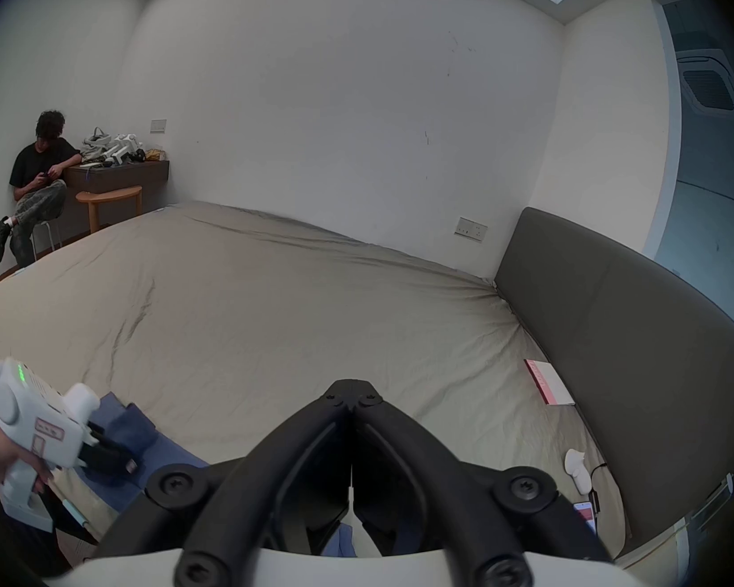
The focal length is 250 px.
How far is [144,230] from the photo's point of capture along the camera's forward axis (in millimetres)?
818

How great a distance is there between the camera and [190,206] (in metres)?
1.217

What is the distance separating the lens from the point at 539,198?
1.117 metres

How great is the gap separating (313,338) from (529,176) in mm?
1408

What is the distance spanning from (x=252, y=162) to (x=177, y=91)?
871mm

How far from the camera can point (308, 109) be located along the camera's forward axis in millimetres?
1082

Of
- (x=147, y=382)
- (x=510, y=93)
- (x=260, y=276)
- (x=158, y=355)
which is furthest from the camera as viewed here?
(x=510, y=93)

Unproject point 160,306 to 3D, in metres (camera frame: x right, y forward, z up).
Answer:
(-0.545, 0.522, -0.045)

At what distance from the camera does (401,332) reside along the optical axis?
756mm

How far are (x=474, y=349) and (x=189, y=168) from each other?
6.154 ft

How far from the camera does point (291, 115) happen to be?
1097 millimetres

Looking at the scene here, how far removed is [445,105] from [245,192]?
4.057 feet

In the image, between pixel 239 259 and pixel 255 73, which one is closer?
pixel 239 259

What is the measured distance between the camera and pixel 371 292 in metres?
0.919

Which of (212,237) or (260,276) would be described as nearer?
(260,276)

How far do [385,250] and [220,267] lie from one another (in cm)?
86.0

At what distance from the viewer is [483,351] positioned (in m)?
0.772

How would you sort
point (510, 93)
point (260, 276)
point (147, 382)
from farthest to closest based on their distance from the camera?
point (510, 93) > point (260, 276) > point (147, 382)

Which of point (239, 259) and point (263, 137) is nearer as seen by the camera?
point (239, 259)

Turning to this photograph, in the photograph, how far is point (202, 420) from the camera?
346 mm

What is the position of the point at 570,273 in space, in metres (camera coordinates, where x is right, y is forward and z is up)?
(0.791, 0.774, 0.061)

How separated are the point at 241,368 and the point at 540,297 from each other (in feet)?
3.700

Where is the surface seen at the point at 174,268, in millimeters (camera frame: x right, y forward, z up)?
(-642, 678, 74)
